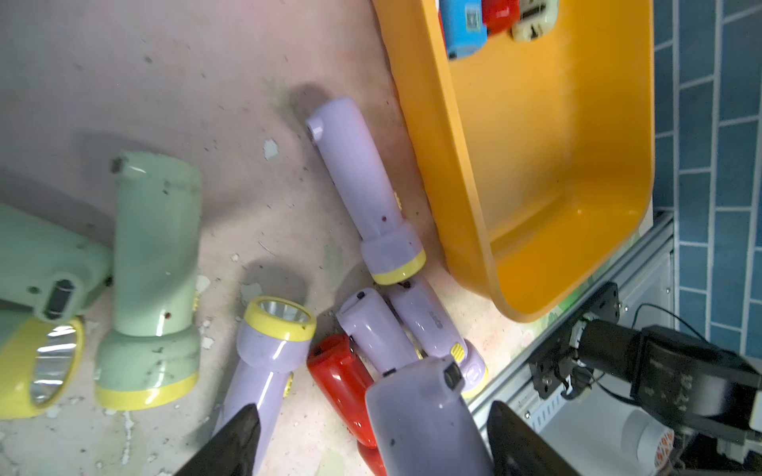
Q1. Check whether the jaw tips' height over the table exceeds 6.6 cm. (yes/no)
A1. Yes.

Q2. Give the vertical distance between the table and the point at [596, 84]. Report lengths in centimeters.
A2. It's 3.1 cm up.

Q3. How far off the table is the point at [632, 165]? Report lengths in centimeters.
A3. It's 5.7 cm up.

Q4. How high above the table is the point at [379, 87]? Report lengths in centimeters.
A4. Its height is 0.0 cm.

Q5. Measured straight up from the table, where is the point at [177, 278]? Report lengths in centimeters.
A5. Its height is 3.3 cm.

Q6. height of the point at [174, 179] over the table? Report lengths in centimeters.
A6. Its height is 3.4 cm.

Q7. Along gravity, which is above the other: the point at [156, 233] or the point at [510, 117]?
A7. It's the point at [156, 233].

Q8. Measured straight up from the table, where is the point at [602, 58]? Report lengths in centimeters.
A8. Its height is 3.7 cm.

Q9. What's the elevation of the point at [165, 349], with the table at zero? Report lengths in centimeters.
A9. Its height is 4.1 cm.

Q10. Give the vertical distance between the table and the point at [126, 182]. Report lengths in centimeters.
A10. Its height is 3.1 cm.

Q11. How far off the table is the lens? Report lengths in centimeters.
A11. It's 20.0 cm up.

